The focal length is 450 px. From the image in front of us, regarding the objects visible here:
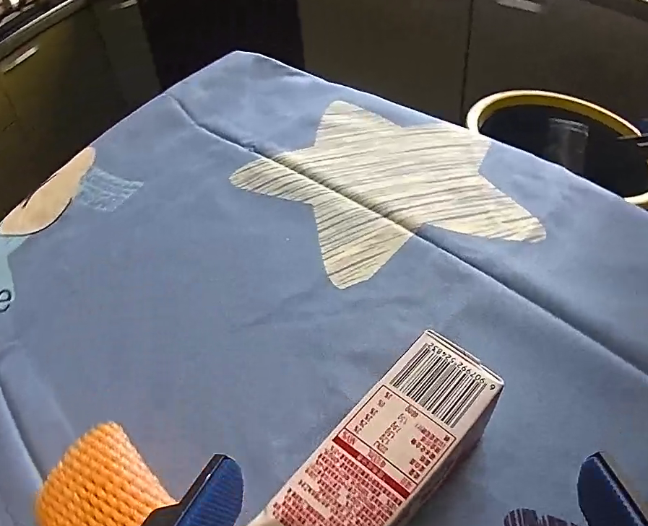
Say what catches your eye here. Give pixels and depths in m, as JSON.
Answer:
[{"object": "bin", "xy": [554, 102], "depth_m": 0.493}, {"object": "blue star-print tablecloth", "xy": [178, 272], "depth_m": 0.284}]

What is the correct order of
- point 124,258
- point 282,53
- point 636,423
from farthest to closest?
1. point 282,53
2. point 124,258
3. point 636,423

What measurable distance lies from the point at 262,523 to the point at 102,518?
0.304ft

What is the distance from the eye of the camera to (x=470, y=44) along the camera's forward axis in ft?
2.542

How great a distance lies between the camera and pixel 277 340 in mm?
238

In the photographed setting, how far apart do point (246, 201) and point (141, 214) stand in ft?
0.292

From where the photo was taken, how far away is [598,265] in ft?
0.800

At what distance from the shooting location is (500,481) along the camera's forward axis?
169 mm

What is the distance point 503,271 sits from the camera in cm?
24.8

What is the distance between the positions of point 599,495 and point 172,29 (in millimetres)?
1422

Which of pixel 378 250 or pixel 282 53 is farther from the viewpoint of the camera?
pixel 282 53

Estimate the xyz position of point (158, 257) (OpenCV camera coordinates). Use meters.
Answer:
(-0.116, -0.008, 0.297)

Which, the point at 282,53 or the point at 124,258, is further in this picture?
the point at 282,53

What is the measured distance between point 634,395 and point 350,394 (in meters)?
0.151

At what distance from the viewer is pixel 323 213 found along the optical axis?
0.300 meters

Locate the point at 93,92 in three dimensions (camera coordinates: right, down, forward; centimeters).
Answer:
(-86.0, -65.1, 139.9)

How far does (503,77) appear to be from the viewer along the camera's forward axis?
784 mm

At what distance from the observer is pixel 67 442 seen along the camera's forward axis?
212 millimetres
